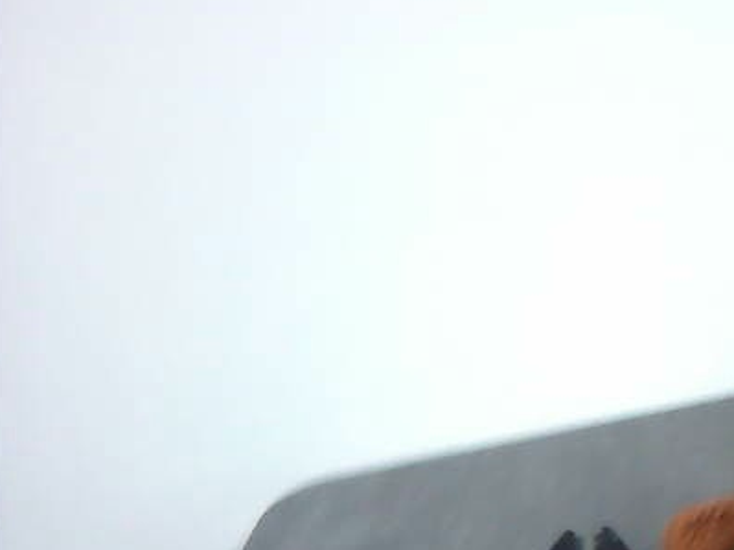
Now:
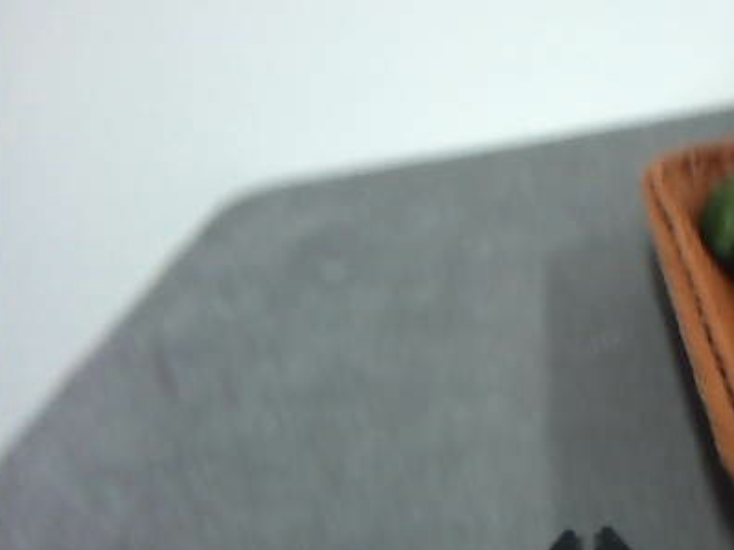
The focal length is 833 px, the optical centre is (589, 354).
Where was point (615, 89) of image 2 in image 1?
[625, 384]
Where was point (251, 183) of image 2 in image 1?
[294, 474]
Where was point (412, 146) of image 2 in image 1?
[443, 437]
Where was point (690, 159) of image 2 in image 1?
[705, 515]
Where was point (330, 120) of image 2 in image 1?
[369, 419]
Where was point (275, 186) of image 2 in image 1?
[315, 477]
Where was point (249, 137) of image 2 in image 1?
[295, 436]
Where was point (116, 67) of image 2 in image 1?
[180, 383]
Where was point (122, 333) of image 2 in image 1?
out of view
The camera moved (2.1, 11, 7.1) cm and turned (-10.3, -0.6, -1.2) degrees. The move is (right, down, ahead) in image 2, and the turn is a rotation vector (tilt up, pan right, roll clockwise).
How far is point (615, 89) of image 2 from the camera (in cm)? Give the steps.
Match in image 1: (625, 384)
Lens distortion: small
Corrected for the turn = (625, 384) rotated by (10.3, 0.6, 1.2) degrees = (635, 234)
Shift in y = 234 - 89 = 145 px
Pixels from centre = 234 - 354 = -120 px
Depth = (focal length * move down - pixels from centre * move ahead) / shift = (833 * 11 - (-120) * 7.1) / 145 = (9163 - (-852)) / 145 = 10015 / 145 = 69.1 cm
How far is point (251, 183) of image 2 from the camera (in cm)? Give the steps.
Match in image 1: (294, 474)
Lens distortion: small
Corrected for the turn = (294, 474) rotated by (10.3, 0.6, 1.2) degrees = (306, 317)
Shift in y = 317 - 183 = 134 px
Pixels from centre = 317 - 354 = -37 px
Depth = (focal length * move down - pixels from centre * move ahead) / shift = (833 * 11 - (-37) * 7.1) / 134 = (9163 - (-262.7)) / 134 = 9425.7 / 134 = 70.3 cm
